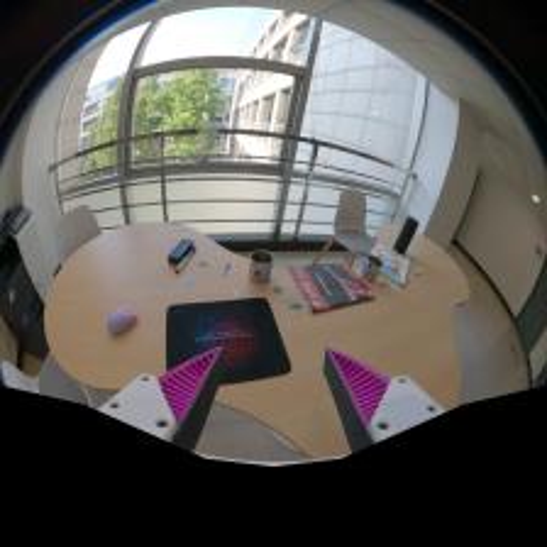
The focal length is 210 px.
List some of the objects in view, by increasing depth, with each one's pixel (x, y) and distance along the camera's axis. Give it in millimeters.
pink purple computer mouse: [120, 321], 440 mm
black mouse pad: [247, 333], 531 mm
metal mug: [260, 262], 687 mm
red black magazine: [326, 286], 714 mm
dark blue case: [184, 245], 721 mm
metal mug: [372, 267], 744 mm
black cylindrical speaker: [409, 228], 928 mm
white chair: [350, 216], 1702 mm

